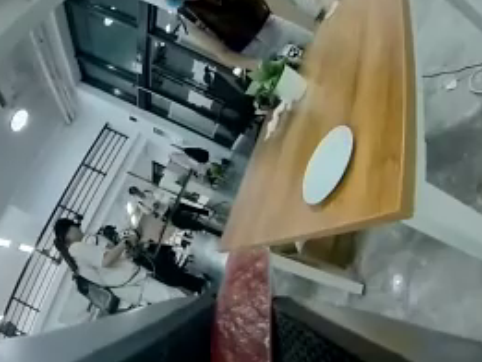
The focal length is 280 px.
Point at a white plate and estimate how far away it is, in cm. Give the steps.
Position in the image: (333, 157)
Edges: (308, 203), (346, 127)
Apparent size = sqrt((346 - 308)^2 + (203 - 127)^2) = 85 px
True size ≈ 16.0 cm
Depth = focal length * true size / apparent size = 280 * 16.0 / 85 = 52.7 cm
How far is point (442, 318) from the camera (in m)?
0.84
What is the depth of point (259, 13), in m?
1.28
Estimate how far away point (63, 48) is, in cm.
559.5
